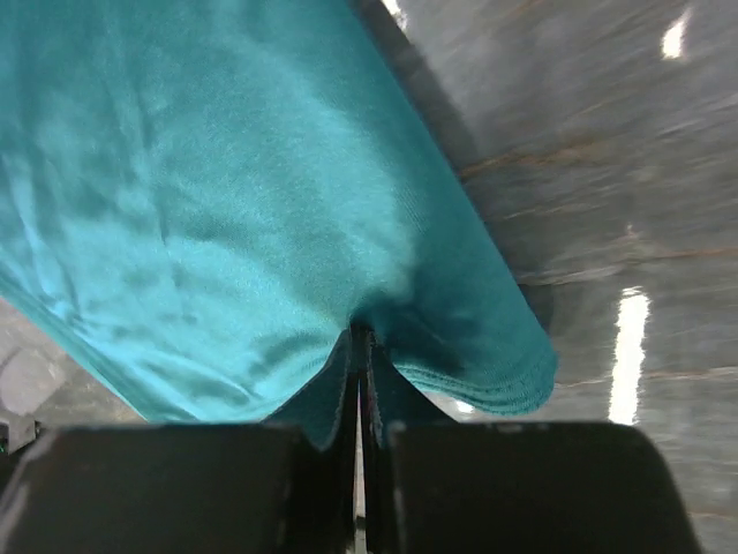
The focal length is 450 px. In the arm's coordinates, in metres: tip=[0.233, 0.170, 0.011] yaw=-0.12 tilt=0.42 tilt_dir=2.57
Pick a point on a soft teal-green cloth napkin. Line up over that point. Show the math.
Soft teal-green cloth napkin: pixel (226, 187)
Going straight down, the gripper lands at: (364, 335)
Offset right in the picture: about -0.043 m
Offset up in the picture: about 0.047 m
Picture right, in the arm's axes = (cos(yaw), sin(yaw)) = (cos(-0.12), sin(-0.12)) = (0.993, -0.120)
Picture up, in the arm's axes = (-sin(yaw), cos(yaw)) = (0.120, 0.993)
Move = offset right * picture right + offset up * picture up = -0.043 * (0.993, -0.120) + 0.047 * (0.120, 0.993) = (-0.037, 0.052) m
New position = tip + move = (0.233, 0.170) + (-0.037, 0.052) = (0.196, 0.222) m
Length of the move = sqrt((-0.037)^2 + 0.052^2) = 0.064 m
Lined up to begin with (within 0.02 m)? 0.064 >= 0.02, so no
